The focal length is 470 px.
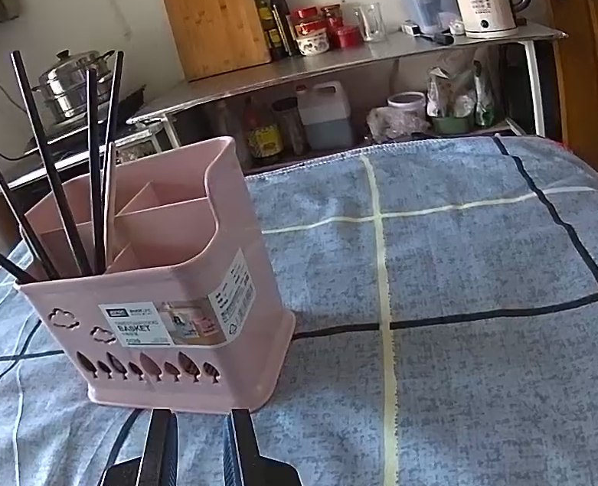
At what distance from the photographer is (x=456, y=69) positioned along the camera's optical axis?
1.33 m

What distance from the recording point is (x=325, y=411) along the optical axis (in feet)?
0.82

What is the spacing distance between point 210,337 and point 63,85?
4.421ft

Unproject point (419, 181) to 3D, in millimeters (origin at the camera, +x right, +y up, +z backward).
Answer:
(125, 65, -474)

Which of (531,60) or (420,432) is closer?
(420,432)

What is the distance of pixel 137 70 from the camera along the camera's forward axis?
1572mm

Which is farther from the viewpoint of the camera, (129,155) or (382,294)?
(129,155)

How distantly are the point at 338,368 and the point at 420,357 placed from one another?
5.2cm

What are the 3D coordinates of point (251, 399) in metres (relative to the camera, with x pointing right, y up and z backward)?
(-0.027, -0.093, -0.270)

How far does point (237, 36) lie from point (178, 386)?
138.8cm

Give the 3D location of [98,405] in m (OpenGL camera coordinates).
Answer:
(-0.141, -0.115, -0.300)

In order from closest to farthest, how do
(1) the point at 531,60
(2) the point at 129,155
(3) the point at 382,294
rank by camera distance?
(3) the point at 382,294
(1) the point at 531,60
(2) the point at 129,155

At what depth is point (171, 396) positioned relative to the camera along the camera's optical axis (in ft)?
0.92

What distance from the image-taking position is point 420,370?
0.26 metres

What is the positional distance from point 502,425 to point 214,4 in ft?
4.95

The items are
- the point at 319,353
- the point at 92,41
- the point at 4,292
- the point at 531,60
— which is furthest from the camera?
the point at 92,41

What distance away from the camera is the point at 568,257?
311 millimetres

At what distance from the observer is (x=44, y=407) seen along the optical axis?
30.6 cm

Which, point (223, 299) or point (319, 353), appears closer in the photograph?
point (223, 299)

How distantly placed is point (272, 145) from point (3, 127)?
0.98 metres

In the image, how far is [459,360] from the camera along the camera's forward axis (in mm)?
261

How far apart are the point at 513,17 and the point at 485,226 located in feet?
3.04

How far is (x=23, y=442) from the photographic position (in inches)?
10.58
